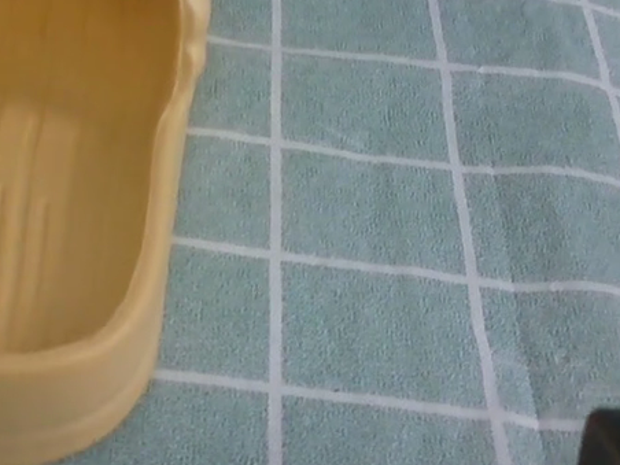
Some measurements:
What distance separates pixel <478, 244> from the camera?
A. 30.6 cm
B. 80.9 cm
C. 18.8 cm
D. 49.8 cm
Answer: A
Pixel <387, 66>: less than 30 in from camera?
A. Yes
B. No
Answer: A
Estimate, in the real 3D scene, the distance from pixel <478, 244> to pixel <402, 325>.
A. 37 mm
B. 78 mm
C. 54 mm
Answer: A
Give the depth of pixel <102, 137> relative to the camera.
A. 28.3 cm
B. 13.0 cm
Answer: A
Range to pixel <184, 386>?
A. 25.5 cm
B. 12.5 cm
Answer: A
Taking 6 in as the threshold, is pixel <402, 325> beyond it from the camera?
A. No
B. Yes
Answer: B
